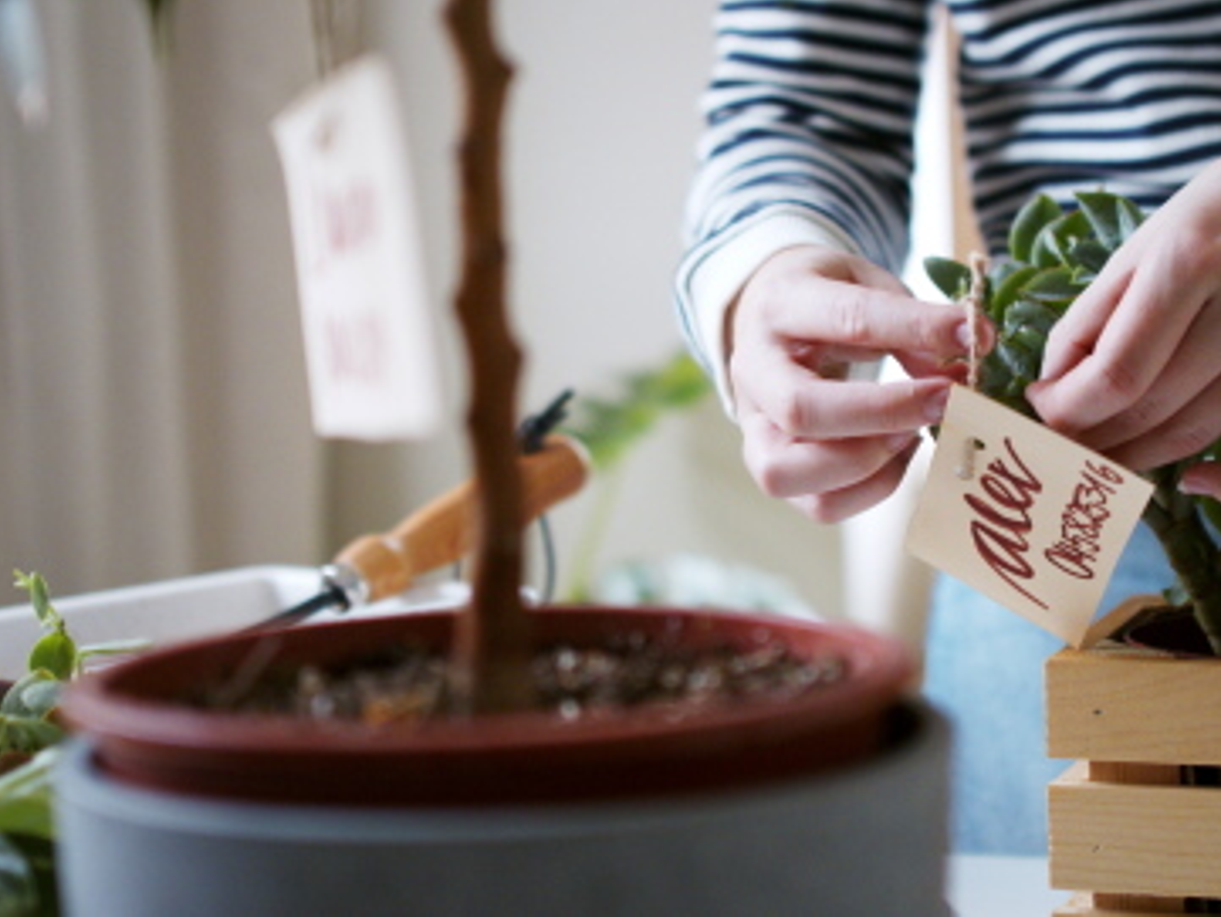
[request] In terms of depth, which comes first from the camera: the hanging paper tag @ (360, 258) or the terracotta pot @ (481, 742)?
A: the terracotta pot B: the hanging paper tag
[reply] A
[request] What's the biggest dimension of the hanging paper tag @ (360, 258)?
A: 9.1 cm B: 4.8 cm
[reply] A
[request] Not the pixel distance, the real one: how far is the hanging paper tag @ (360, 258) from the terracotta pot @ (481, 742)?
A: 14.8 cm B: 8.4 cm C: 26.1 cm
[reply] A
